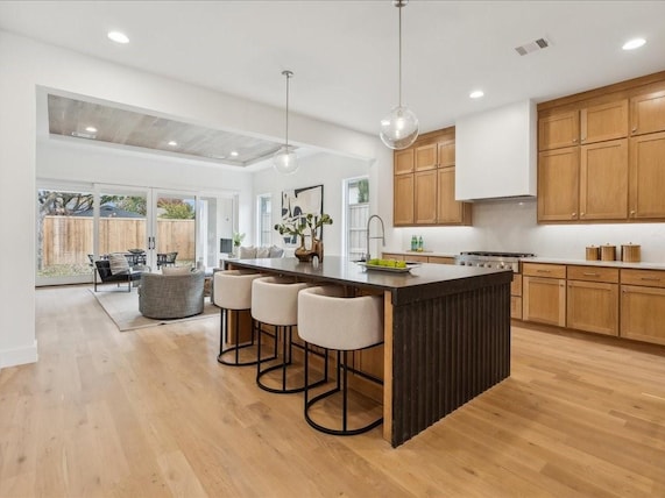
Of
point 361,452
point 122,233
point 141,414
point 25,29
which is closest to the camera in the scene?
point 361,452

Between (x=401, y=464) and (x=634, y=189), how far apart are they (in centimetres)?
395

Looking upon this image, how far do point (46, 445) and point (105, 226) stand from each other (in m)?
7.09

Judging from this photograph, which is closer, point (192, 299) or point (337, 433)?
point (337, 433)

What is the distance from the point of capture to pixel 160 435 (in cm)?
208

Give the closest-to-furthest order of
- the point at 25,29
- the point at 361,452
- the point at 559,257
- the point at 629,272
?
1. the point at 361,452
2. the point at 25,29
3. the point at 629,272
4. the point at 559,257

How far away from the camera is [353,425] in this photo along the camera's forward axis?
221 cm

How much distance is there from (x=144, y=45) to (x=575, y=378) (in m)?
4.78

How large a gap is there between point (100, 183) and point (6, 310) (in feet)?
18.2

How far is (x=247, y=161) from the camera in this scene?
8.92 metres

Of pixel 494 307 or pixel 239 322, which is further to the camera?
pixel 239 322

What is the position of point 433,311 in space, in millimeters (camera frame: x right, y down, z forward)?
(622, 382, 2192)

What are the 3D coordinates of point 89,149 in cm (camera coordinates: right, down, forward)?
(-511, -209, 754)

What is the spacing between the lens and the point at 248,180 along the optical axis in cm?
1011

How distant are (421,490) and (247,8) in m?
3.39

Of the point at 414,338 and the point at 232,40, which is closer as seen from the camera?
the point at 414,338

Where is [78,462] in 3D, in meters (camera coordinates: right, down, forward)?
(-1.29, 1.09, 1.83)

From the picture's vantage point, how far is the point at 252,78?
3.97 m

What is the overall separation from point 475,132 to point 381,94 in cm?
158

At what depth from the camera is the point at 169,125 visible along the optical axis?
5936 millimetres

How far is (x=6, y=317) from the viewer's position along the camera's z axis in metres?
3.10

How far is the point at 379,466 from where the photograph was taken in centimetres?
183

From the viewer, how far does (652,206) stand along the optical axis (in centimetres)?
373
